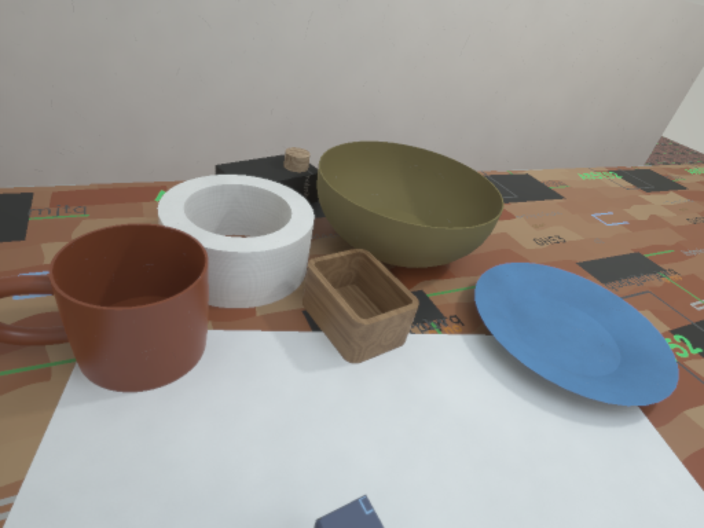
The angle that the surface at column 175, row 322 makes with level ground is 90 degrees.
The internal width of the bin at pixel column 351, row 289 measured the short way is 0.043 metres.
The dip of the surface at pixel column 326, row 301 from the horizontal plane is 89 degrees.
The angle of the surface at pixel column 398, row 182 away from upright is 33 degrees.
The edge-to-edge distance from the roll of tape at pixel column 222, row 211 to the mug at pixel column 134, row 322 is 0.010 metres.
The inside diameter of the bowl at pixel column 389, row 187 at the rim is 0.159 metres.
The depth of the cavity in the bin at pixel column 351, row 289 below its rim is 0.031 metres.
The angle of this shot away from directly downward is 55 degrees.
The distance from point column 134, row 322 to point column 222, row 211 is 0.165 metres.
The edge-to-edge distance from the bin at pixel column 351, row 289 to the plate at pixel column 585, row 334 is 0.056 metres.
